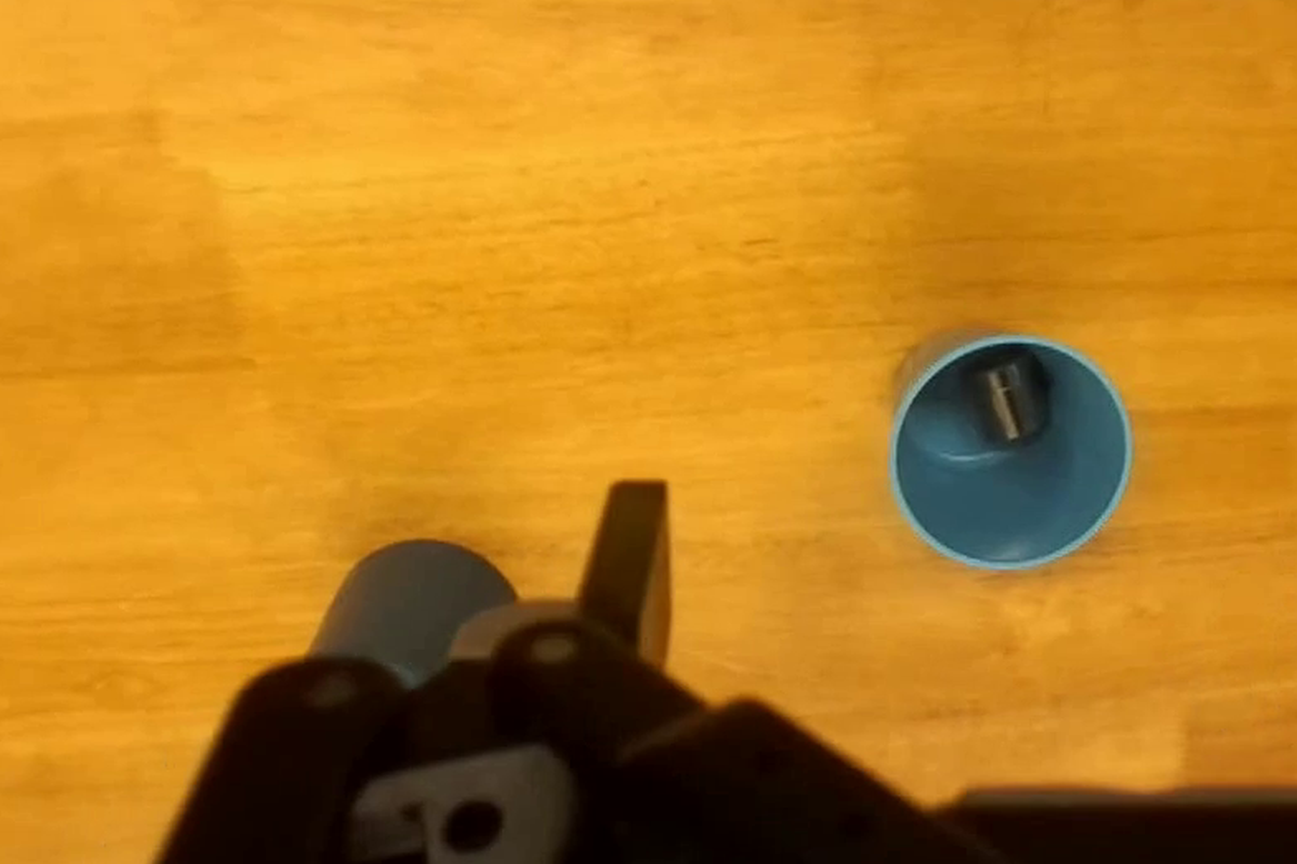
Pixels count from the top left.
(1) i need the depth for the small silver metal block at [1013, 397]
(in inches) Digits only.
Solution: 17.7
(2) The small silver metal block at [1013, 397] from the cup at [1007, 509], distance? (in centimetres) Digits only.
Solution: 4.4
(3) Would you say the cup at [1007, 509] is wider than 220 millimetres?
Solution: no
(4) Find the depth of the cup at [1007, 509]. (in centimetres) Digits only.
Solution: 43.2
